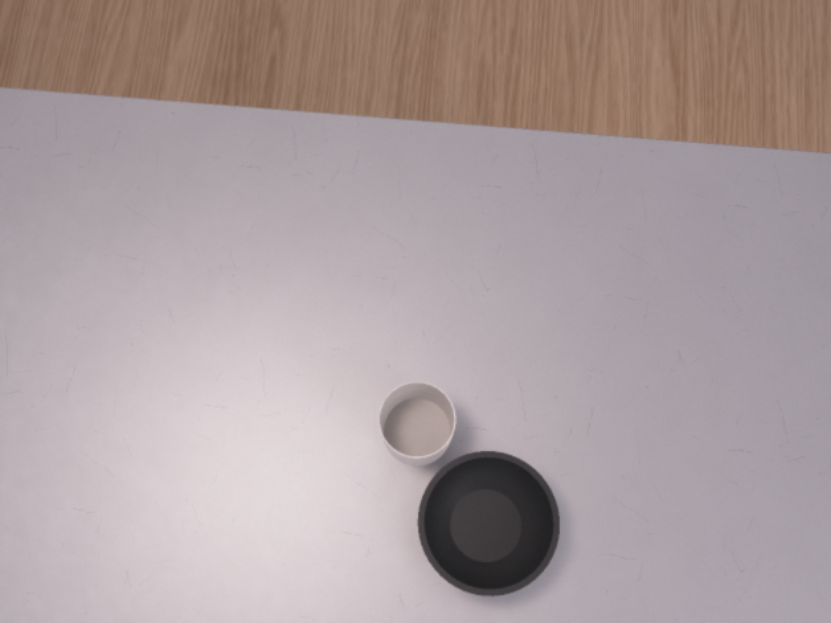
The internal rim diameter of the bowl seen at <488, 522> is 0.091 m.
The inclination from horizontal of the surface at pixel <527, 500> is 46 deg.
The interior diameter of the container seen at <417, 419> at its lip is 0.052 m.
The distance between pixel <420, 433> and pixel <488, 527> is 0.085 m.
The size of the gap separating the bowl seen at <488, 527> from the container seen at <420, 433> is 0.009 m.
